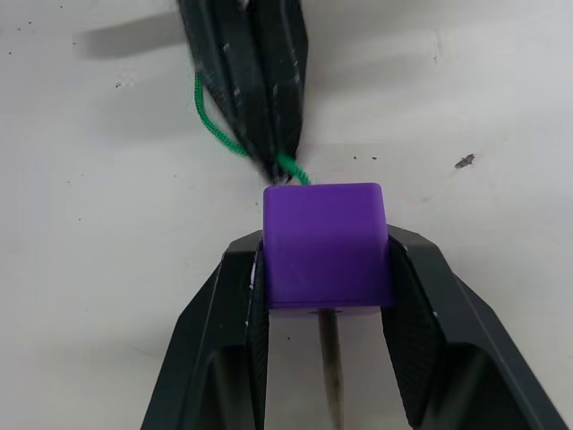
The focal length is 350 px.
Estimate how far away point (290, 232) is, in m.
0.08
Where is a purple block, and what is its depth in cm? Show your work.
Position in the image: (325, 232)
Edge pixels: (264, 249), (388, 244)
Apparent size = √((388 − 264)² + (249 − 244)²) = 124 px
Actual size ≈ 2.8 cm
Distance = focal length × actual size ÷ apparent size = 350 × 2.8 ÷ 124 = 7.9 cm
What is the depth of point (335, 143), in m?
0.11
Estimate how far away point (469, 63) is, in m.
0.12
